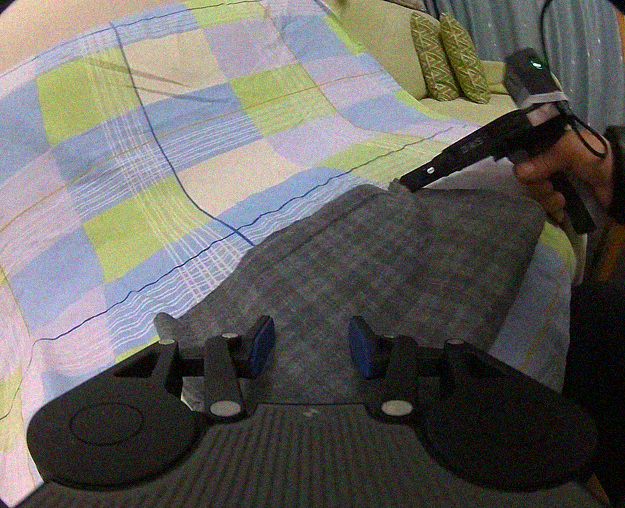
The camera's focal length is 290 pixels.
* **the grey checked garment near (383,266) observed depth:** 196 millimeters
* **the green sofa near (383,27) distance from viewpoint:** 700 millimeters
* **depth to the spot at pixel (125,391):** 56 millimeters
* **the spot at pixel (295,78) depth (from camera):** 535 millimeters
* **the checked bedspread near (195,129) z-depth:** 443 millimeters
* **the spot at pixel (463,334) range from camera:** 139 millimeters
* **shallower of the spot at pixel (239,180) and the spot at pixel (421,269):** The spot at pixel (421,269)
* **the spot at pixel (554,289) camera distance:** 168 millimeters
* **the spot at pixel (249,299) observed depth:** 203 millimeters
